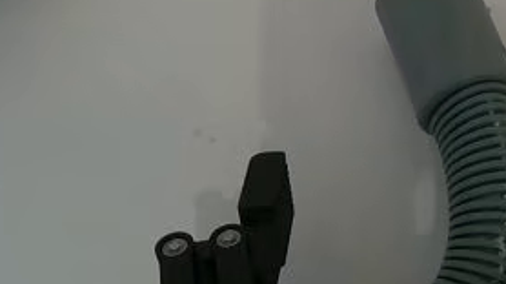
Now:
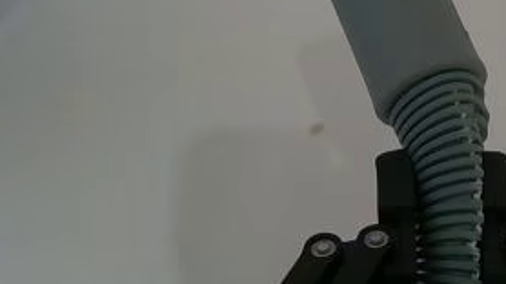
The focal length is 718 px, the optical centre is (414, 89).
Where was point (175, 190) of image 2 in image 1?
[186, 73]
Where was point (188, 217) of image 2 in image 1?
[206, 103]
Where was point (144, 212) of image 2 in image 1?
[155, 104]
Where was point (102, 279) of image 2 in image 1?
[122, 188]
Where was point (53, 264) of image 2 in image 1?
[65, 179]
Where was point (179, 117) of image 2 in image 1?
out of view
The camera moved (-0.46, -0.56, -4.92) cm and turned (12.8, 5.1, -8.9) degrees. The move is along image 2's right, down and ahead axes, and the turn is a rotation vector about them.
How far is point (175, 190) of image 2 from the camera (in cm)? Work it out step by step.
In image 1: (186, 73)
Lens distortion: small
Corrected for the turn = (186, 73) rotated by (-12.8, -5.1, 8.9) degrees = (102, 195)
Shift in x = 102 − 175 = -73 px
Pixels from centre = 102 − 414 = -312 px
Depth = (focal length × move right − pixels from centre × move ahead) ÷ shift = (718 × (-0.46) − (-312) × (-4.92)) ÷ (-73) = (-330.28 − 1535.04) ÷ (-73) = -1865.32 ÷ (-73) = 25.6 cm
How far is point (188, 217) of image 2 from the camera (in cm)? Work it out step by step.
In image 1: (206, 103)
Lens distortion: small
Corrected for the turn = (206, 103) rotated by (-12.8, -5.1, 8.9) degrees = (116, 229)
Shift in x = 116 − 188 = -72 px
Pixels from centre = 116 − 414 = -298 px
Depth = (focal length × move right − pixels from centre × move ahead) ÷ shift = (718 × (-0.46) − (-298) × (-4.92)) ÷ (-72) = (-330.28 − 1466.16) ÷ (-72) = -1796.44 ÷ (-72) = 25.0 cm
